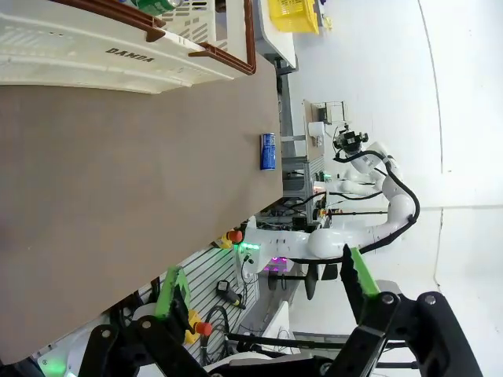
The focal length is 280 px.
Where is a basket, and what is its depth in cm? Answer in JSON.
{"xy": [292, 16], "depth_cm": 132.9}
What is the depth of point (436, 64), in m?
3.403
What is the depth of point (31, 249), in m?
0.280
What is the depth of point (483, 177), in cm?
341.1
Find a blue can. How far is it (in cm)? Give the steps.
Position in the image: (268, 139)
Opposite edges: (268, 133), (268, 170)
Apparent span = 170 − 133 = 37 px
Physical span ≈ 13.2 cm
Distance from the camera = focal length × physical span ÷ apparent span = 280 × 13.2 ÷ 37 = 99.9 cm
